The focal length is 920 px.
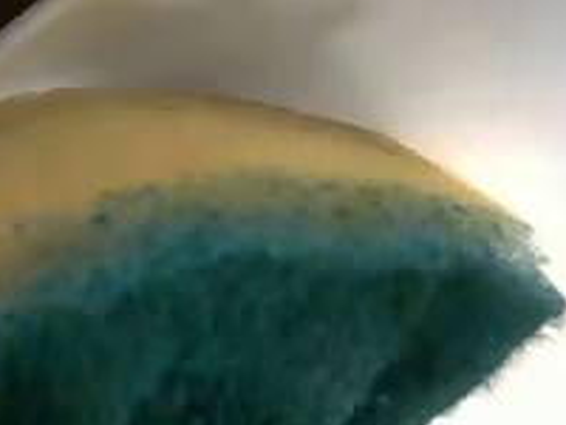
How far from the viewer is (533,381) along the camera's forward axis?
145mm

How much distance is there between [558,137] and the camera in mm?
127

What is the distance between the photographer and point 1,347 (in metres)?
0.07

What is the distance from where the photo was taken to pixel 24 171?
0.08m

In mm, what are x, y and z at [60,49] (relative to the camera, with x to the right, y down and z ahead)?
(-25, -18, 101)

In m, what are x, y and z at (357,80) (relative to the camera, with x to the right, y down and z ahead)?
(0.009, -0.016, 0.115)

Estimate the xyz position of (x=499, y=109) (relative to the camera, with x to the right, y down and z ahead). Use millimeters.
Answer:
(27, -13, 123)

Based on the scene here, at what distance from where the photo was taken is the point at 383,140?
115 mm

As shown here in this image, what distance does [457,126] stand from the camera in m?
0.12

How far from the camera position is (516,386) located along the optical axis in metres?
0.14

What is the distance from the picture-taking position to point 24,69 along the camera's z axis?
10.0cm

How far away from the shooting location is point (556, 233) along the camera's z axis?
0.13 metres
